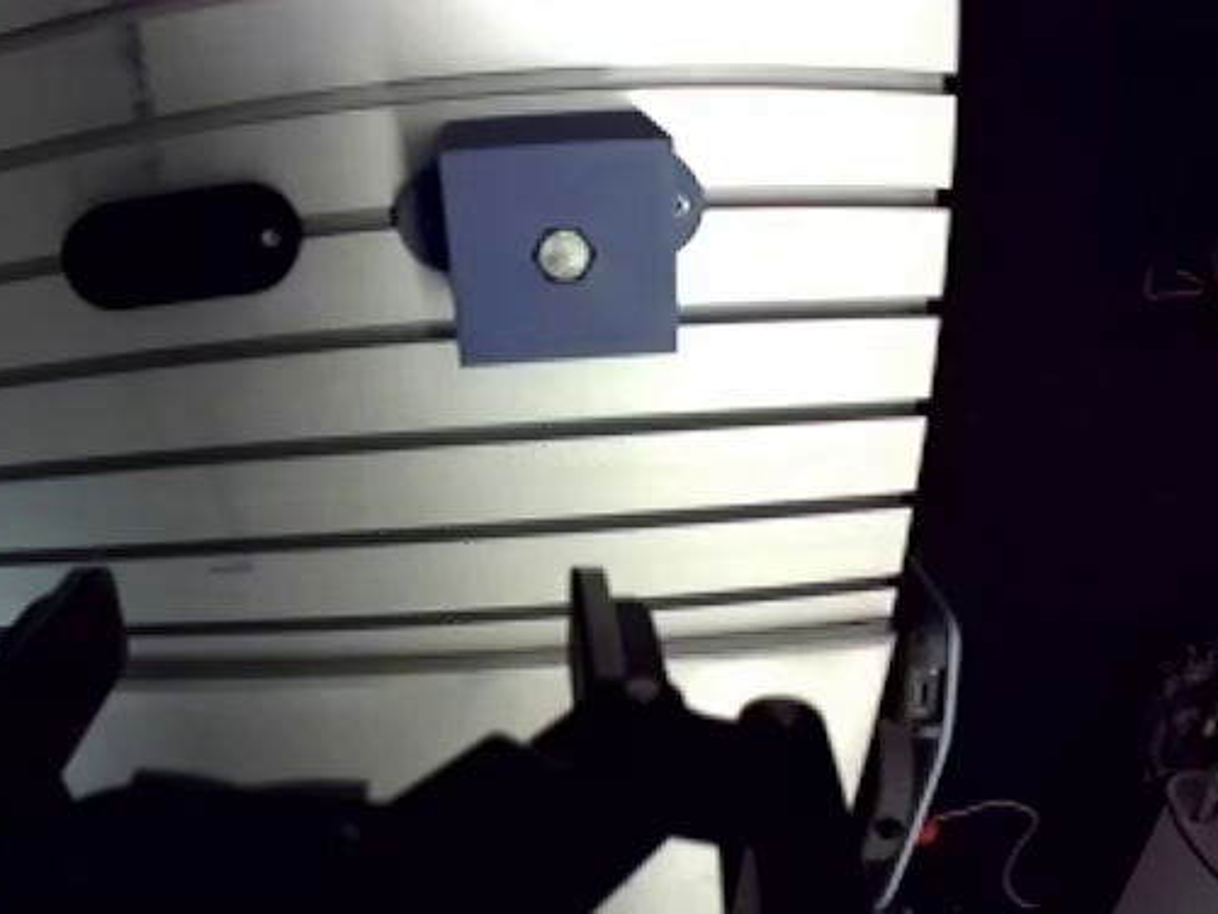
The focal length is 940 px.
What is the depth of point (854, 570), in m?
0.447
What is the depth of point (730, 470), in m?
0.417
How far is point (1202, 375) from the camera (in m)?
1.439
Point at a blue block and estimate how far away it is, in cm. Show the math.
Pixel: (574, 173)
Edges: (448, 245), (676, 229)
Size in the image = sqrt((676 - 448)**2 + (245 - 229)**2) = 229 px
Actual size ~ 7.3 cm
Depth = focal length * actual size / size in the image = 940 * 7.3 / 229 = 30.0 cm
